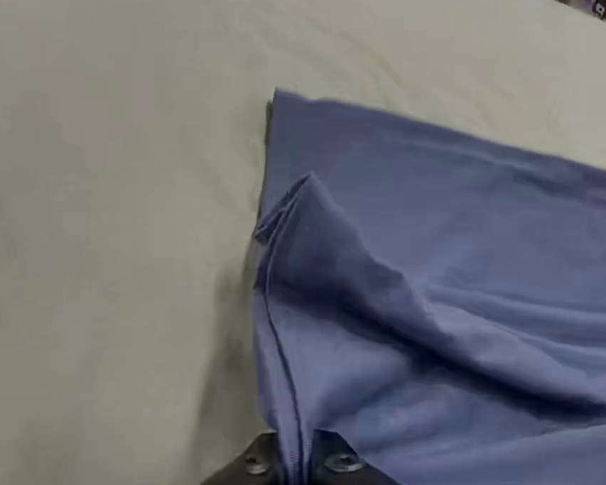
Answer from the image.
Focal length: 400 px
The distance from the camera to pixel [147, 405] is six inches.
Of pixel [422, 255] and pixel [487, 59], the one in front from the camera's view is pixel [422, 255].
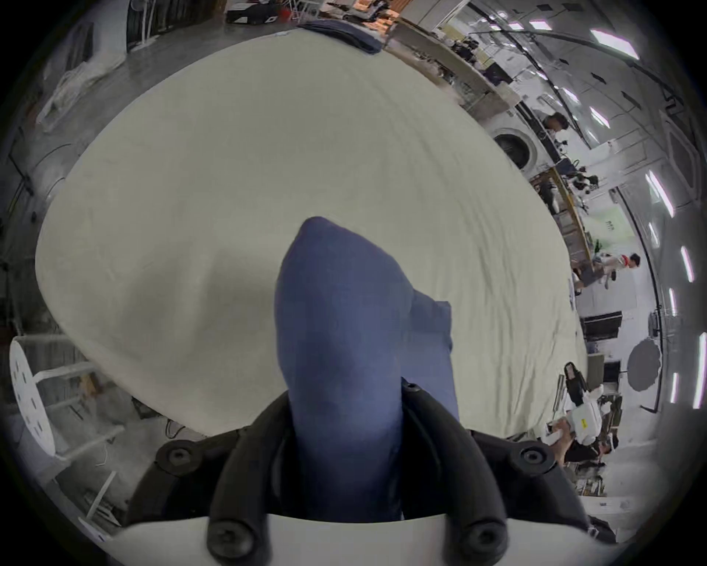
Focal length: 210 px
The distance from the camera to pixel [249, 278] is seven inches.
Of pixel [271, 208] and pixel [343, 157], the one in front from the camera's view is pixel [271, 208].
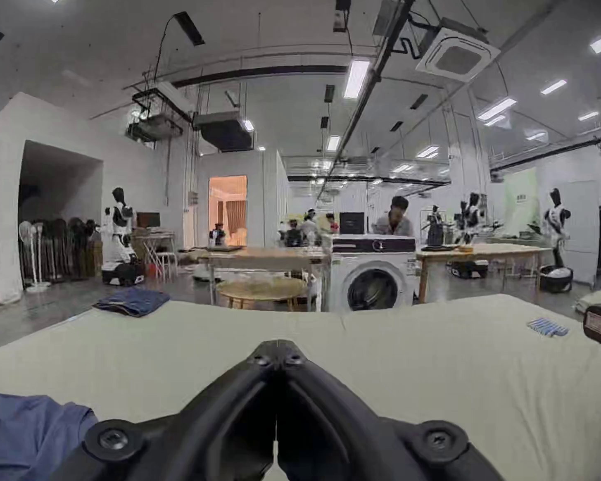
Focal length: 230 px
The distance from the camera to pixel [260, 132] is three hundred forty-four inches.
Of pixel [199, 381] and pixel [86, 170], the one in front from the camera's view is pixel [199, 381].
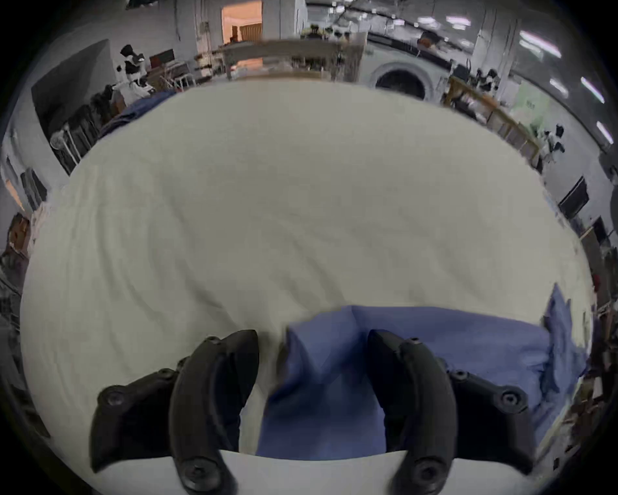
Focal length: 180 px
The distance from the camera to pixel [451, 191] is seven inches.
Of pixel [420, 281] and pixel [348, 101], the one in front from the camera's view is pixel [420, 281].
